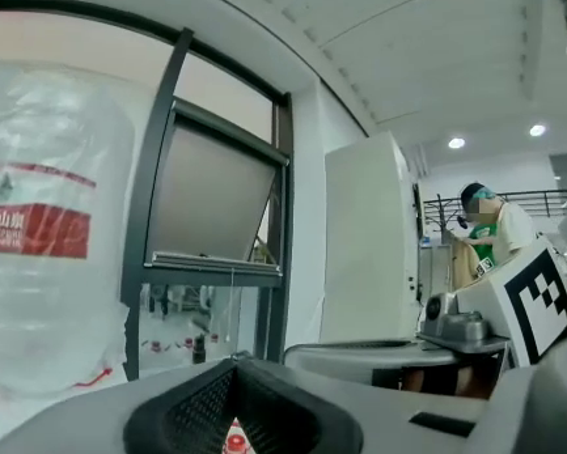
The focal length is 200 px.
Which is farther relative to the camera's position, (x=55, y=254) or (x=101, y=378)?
(x=101, y=378)

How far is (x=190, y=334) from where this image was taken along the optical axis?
1.096 m

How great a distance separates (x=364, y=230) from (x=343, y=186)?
291 millimetres

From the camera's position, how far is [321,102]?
4.737ft

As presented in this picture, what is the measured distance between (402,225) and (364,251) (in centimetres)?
21.8

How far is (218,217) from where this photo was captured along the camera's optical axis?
1097mm

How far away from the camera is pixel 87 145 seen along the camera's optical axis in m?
0.167

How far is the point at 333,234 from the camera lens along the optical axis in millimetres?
1136

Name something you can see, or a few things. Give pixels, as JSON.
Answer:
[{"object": "person", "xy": [482, 225]}, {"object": "bottle", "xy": [38, 246]}]

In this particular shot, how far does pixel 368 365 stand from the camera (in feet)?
0.296

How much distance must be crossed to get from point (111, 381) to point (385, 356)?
0.398 m

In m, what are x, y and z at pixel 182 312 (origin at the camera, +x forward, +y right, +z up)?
(1.088, -0.647, -0.555)

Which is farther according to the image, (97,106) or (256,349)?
(256,349)

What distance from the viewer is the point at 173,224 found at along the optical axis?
0.889m

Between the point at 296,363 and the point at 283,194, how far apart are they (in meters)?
1.288

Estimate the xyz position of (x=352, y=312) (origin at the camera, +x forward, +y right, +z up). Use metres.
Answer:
(0.947, 0.366, -0.415)

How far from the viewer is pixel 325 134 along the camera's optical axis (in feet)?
4.466

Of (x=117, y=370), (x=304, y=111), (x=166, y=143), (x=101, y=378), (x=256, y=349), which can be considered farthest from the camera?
(x=304, y=111)
